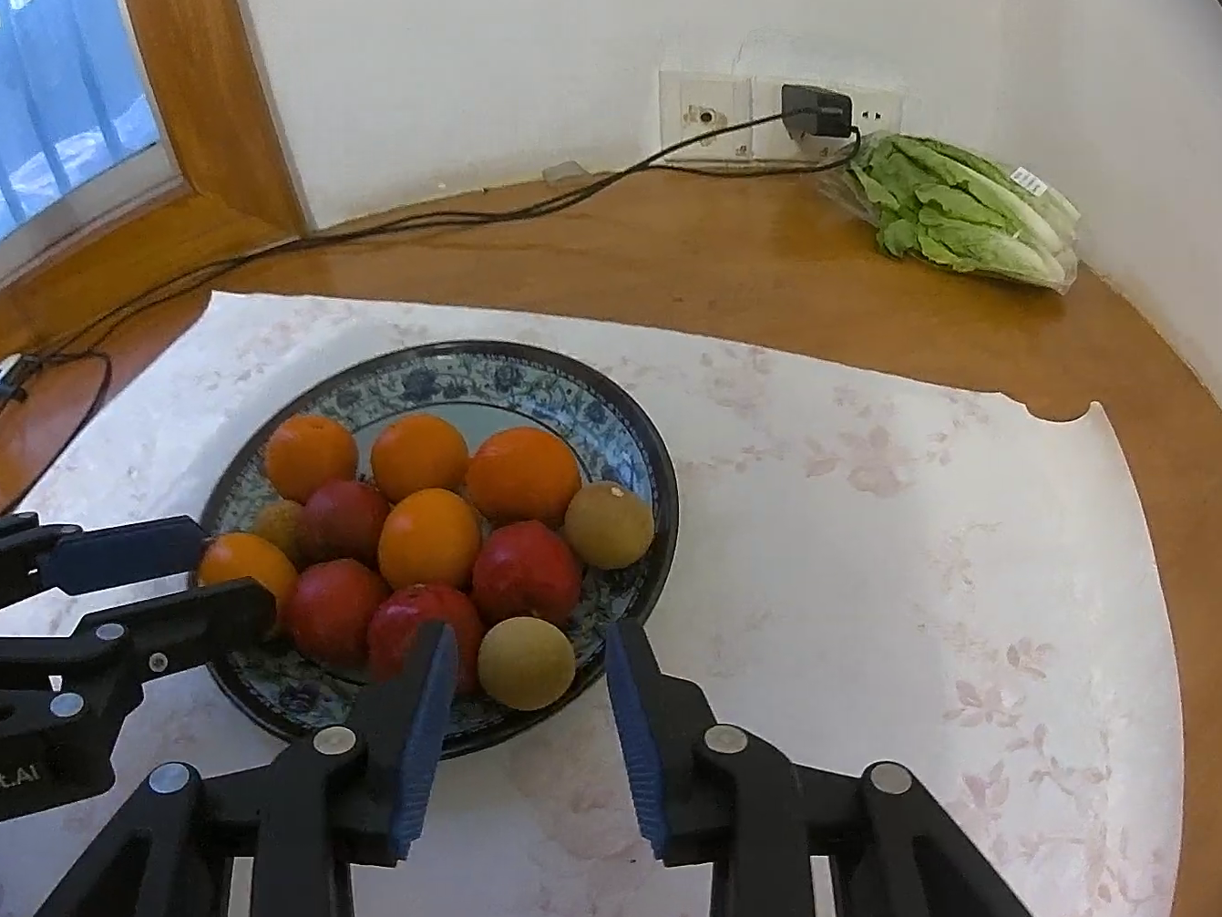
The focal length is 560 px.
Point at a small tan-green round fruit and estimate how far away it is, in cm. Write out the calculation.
Location: (525, 657)
Edge pixels: (477, 664), (574, 664)
Apparent span = 574 - 477 = 97 px
True span ≈ 2.4 cm
Distance from the camera = focal length × true span / apparent span = 560 × 2.4 / 97 = 13.9 cm
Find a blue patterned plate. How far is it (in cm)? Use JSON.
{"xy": [485, 389], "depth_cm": 23.4}
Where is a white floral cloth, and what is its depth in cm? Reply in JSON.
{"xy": [920, 575], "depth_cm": 15.9}
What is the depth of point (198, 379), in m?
0.296
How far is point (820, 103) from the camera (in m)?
0.336
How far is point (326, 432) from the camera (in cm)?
19.3
